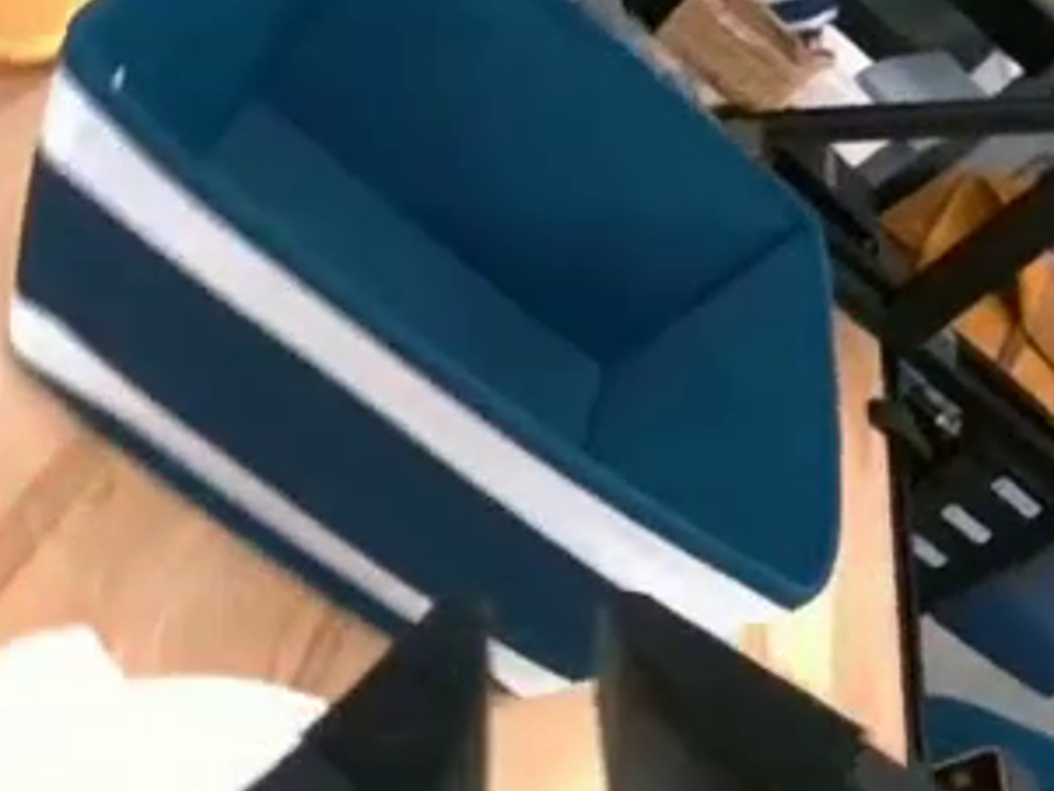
Question: Estimate how far the bin at (439, 267) lies from the white cloth at (40, 757) in the physical scene. Report lengths in cm. Leave out the unit.
Answer: 33

Question: check: width of the bin < 40 cm? (Y/N)
Answer: Y

